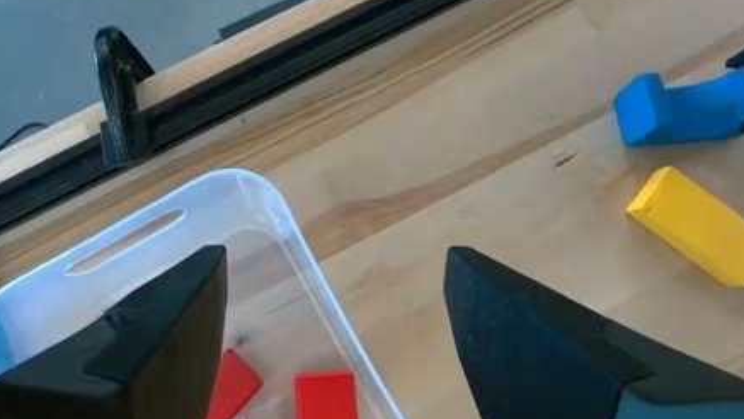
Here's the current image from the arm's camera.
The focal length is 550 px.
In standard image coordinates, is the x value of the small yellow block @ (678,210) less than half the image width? no
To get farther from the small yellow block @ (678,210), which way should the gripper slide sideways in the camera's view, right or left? left
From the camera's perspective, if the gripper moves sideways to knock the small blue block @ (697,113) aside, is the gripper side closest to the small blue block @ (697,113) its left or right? right
